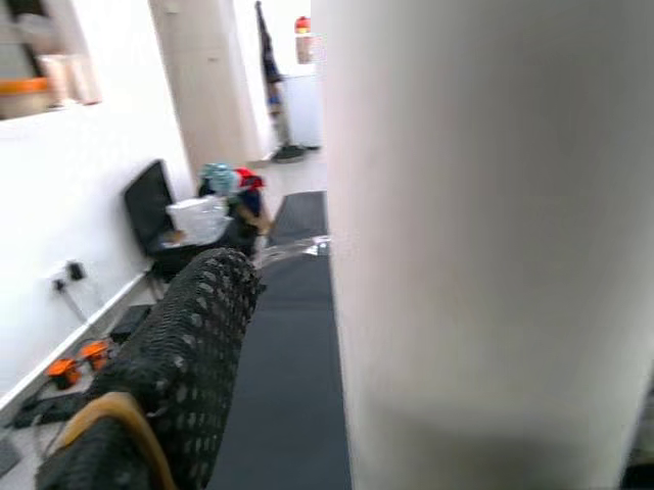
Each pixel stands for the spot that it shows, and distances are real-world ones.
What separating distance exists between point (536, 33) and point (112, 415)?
89 mm

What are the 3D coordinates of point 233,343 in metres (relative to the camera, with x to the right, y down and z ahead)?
(-0.018, 0.020, 0.081)

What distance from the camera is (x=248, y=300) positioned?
9.6 centimetres

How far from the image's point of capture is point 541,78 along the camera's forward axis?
0.204ft

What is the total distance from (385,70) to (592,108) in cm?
3.2

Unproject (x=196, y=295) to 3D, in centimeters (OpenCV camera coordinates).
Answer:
(-2.4, 1.0, 7.5)

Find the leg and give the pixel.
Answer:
[491, 203]

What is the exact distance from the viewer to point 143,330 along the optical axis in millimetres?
73

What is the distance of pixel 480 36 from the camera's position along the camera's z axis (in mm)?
62

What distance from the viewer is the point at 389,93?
0.070m

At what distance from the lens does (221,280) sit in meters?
0.084

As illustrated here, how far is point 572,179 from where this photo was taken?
6.6 centimetres

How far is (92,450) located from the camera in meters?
0.063

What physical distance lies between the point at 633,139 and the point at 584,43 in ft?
0.055
